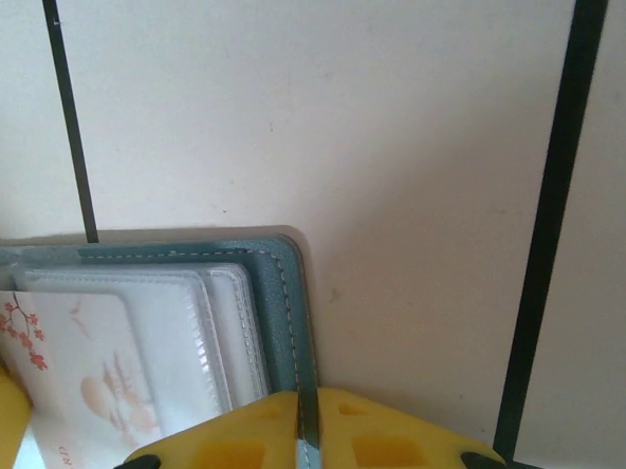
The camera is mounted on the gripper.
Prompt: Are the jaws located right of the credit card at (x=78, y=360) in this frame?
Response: yep

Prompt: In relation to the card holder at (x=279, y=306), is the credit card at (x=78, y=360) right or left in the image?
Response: left

